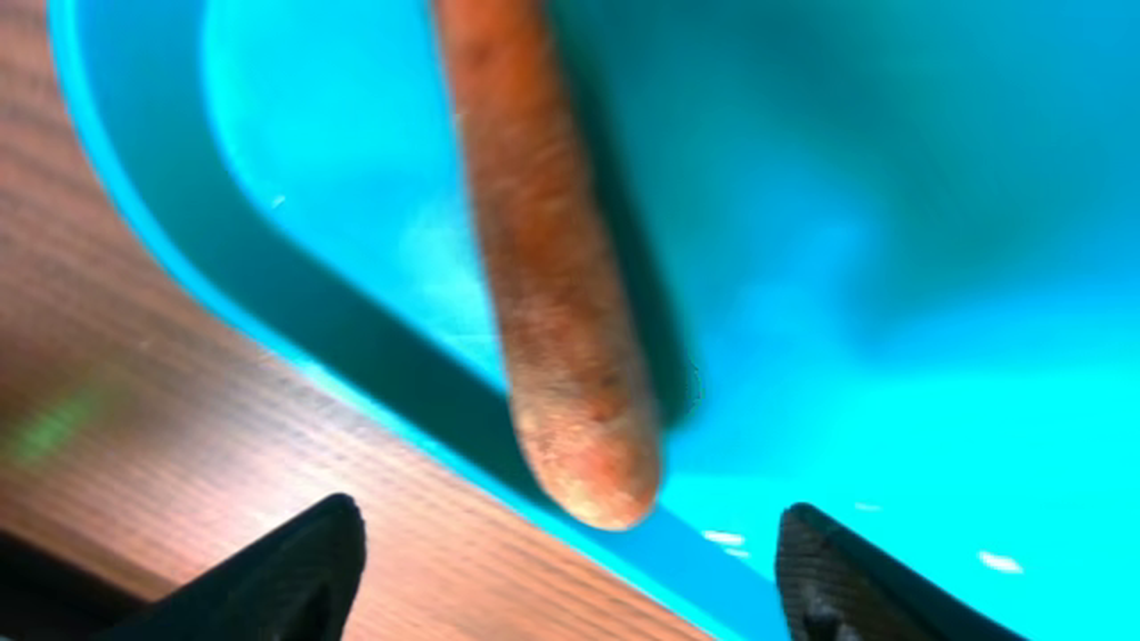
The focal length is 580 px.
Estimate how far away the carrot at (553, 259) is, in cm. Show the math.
True size ~ 2.3 cm
Edges: (487, 273), (611, 248)
Size in pixels = sqrt((611 - 487)**2 + (273 - 248)**2) = 126 px
Distance = focal length * true size / size in pixels = 580 * 2.3 / 126 = 10.6 cm
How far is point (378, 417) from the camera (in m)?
0.13
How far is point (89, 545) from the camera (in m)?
0.20
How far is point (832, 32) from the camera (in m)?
0.09
